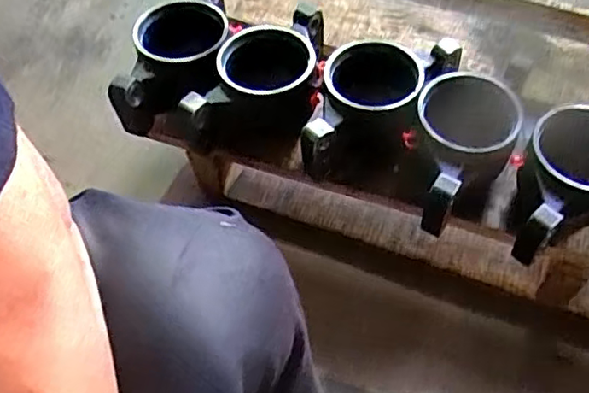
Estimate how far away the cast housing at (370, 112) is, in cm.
71.4
